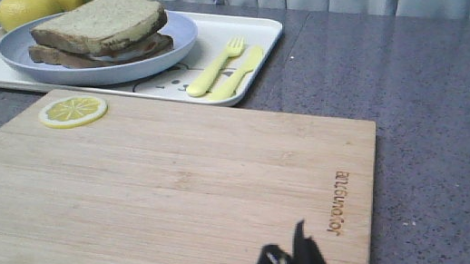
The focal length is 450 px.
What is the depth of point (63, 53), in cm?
50.4
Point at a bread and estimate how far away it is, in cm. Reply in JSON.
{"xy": [100, 28], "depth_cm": 47.9}
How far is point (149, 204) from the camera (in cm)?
31.7
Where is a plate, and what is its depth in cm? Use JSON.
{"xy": [181, 28], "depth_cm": 60.9}
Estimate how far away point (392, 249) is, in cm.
30.6
